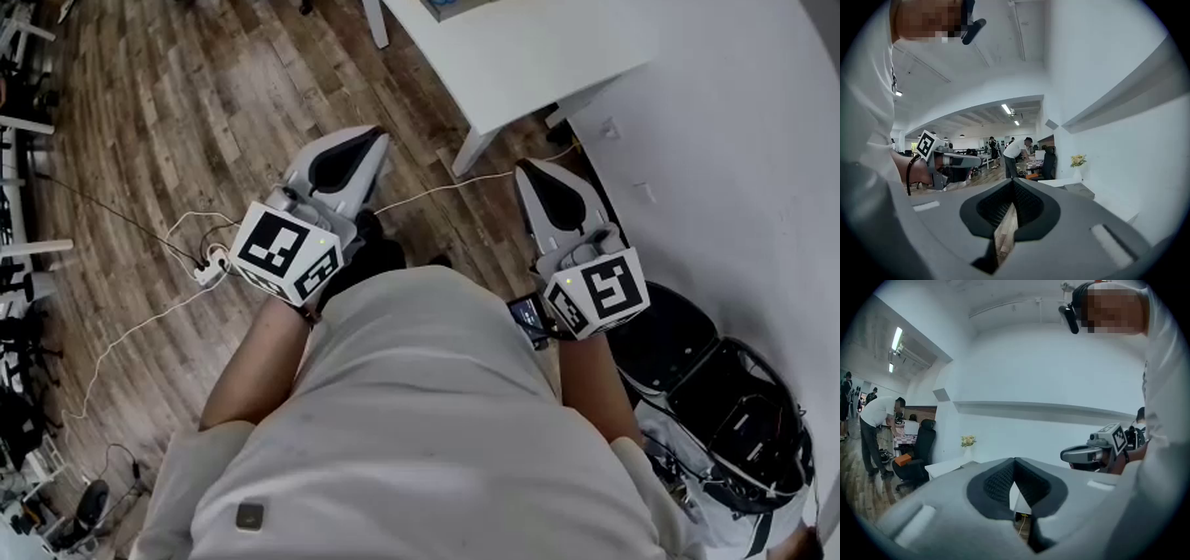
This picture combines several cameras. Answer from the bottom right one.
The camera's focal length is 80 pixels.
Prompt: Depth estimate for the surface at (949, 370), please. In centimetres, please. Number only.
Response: 94.5

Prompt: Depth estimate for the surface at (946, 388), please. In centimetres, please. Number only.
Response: 92.9

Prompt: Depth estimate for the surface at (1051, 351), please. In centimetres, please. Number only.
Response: 74.7

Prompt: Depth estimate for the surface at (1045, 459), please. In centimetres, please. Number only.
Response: 77.6

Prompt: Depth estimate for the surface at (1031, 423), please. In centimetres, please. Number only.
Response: 86.1

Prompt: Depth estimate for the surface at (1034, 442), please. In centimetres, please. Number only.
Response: 82.8

